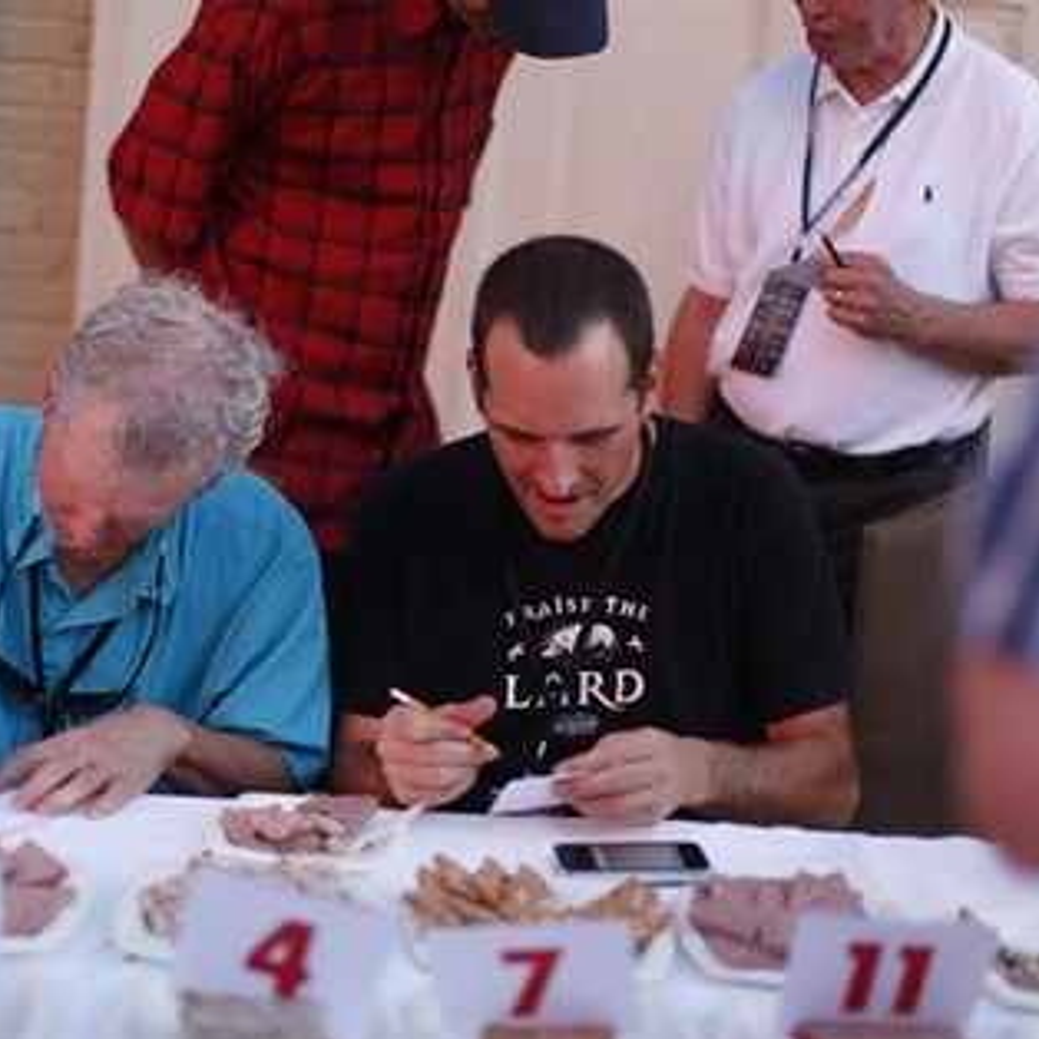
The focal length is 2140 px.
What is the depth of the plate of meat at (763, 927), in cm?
210.0
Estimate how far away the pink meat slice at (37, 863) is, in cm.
211.1
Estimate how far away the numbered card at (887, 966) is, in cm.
176.7
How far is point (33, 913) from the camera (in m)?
2.021
